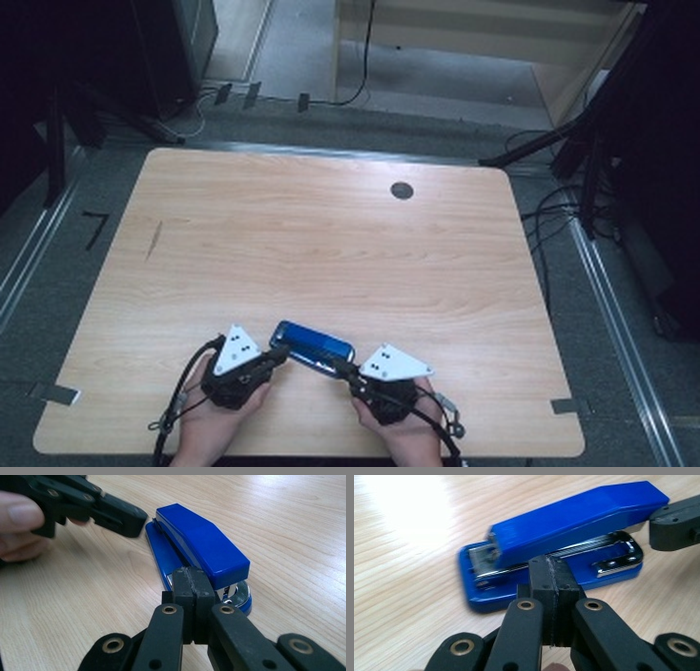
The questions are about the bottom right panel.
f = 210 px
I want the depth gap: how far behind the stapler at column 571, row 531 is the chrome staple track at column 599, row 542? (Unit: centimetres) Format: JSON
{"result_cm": 2.8}
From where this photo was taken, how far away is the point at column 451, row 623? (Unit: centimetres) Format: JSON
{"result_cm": 11.9}
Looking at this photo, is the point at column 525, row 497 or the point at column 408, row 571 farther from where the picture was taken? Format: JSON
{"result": "point at column 525, row 497"}
